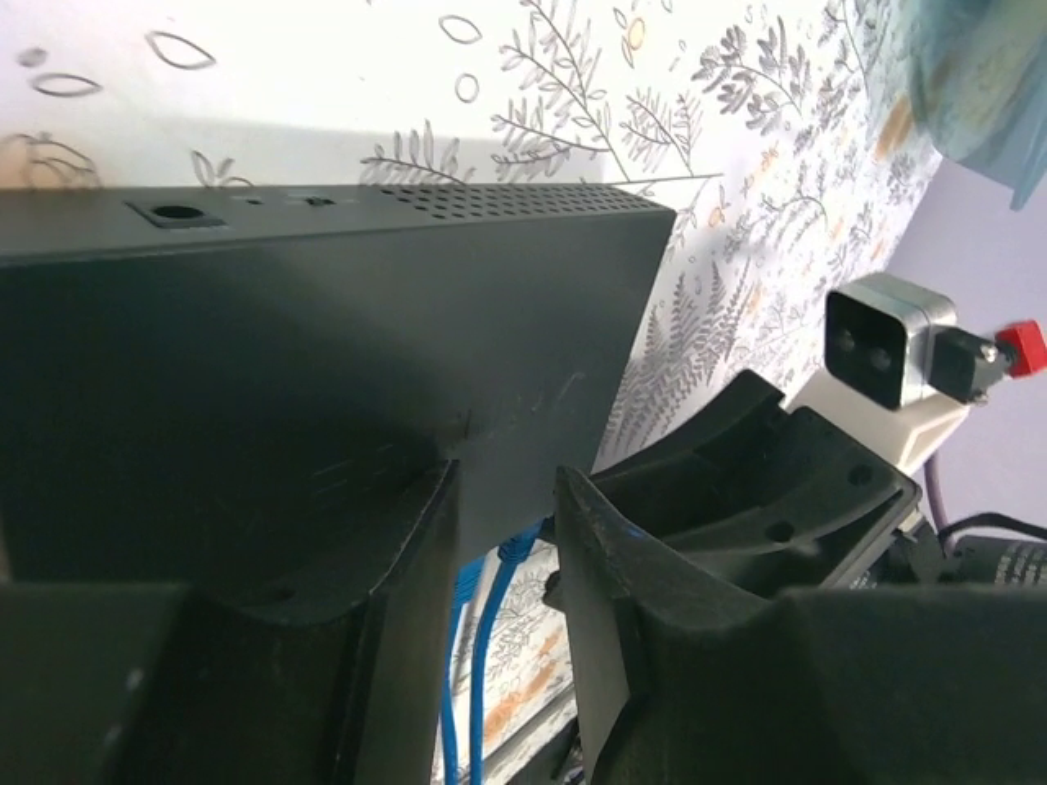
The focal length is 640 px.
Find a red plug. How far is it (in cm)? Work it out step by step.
Position in the image: (1023, 336)
Endpoints: (1015, 325), (1032, 374)
Span in pixels = √((1032 − 1015)² + (374 − 325)²) = 52 px
Physical span ≈ 1.8 cm
Distance = focal length × physical span / span in pixels = 640 × 1.8 / 52 = 22.2 cm
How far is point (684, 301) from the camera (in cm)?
27.6
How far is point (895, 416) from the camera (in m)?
0.240
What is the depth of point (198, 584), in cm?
10.8
